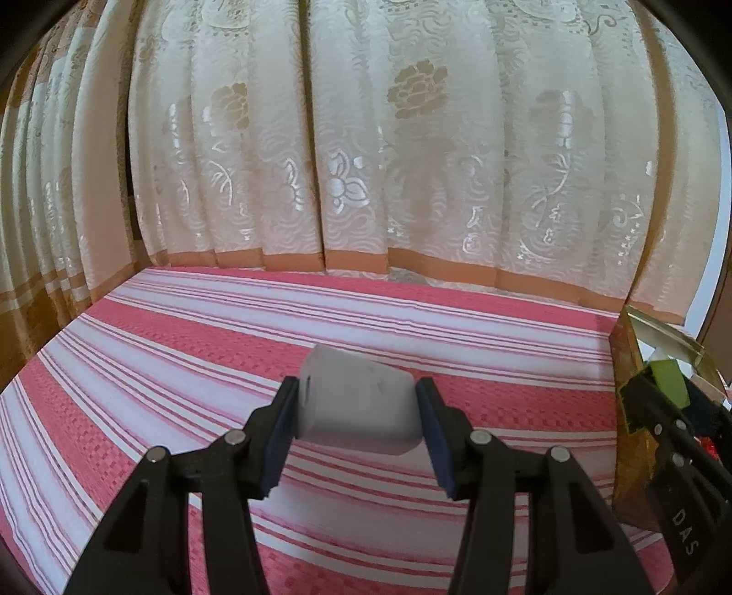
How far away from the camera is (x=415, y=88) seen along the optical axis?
256 mm

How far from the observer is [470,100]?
9.04 inches

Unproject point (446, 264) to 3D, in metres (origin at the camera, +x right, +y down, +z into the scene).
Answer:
(0.120, -0.066, 0.363)

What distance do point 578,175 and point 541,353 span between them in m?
0.24

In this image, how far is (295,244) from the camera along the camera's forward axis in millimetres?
379

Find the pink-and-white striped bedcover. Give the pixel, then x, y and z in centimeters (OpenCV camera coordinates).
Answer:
(183,366), at (-16.6, 5.1, 22.6)

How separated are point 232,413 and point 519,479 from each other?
0.19 meters

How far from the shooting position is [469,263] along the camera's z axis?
1.154 ft

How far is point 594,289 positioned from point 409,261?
31.3 cm

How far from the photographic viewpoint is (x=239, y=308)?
320 millimetres

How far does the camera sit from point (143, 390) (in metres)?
0.19

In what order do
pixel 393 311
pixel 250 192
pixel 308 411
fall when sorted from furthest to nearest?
pixel 250 192
pixel 393 311
pixel 308 411

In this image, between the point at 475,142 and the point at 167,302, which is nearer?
the point at 475,142

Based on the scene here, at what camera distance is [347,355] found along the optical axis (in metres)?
0.11

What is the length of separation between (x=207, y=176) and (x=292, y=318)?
0.858 feet

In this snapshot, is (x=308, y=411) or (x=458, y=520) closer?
(x=308, y=411)

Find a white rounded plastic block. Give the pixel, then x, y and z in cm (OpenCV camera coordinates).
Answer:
[359,405], at (0.1, 3.3, 9.7)

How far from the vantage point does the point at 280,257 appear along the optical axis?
397 millimetres

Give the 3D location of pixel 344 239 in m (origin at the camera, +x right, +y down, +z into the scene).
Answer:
(-0.018, -0.097, 0.360)
